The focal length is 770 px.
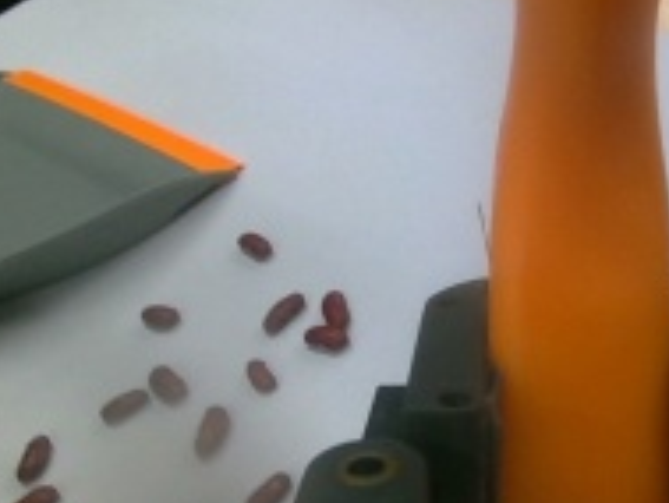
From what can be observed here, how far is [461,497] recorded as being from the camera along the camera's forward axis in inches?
2.96

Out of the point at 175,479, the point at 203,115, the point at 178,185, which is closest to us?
the point at 175,479

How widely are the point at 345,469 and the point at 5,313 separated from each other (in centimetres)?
28.2

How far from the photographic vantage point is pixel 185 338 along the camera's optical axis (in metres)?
0.29

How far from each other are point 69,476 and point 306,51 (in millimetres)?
234

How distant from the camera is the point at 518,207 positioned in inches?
3.23

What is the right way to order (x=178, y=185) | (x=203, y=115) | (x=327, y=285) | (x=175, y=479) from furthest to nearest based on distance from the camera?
(x=203, y=115)
(x=178, y=185)
(x=327, y=285)
(x=175, y=479)

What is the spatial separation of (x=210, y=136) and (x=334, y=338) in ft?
0.48

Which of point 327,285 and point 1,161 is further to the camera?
point 1,161

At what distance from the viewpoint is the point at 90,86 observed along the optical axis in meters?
0.43

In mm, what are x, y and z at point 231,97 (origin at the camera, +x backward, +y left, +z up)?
(-391, 46, 73)

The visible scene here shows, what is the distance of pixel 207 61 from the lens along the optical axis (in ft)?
1.38

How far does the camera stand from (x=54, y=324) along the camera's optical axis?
0.31 meters

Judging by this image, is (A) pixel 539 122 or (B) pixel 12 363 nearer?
(A) pixel 539 122

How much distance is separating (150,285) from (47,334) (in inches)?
1.57

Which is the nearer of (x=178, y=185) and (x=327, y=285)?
(x=327, y=285)

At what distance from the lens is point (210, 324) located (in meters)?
0.29

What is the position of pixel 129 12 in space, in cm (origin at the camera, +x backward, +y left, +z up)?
(-48.3, 11.3, 13.6)

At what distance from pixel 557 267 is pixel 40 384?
25.2cm

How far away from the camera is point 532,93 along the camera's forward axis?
82mm

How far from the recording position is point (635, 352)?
0.256ft

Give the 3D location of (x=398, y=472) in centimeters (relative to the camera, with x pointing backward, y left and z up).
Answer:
(-7.0, -0.6, -2.0)

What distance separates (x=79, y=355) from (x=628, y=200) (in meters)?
0.25
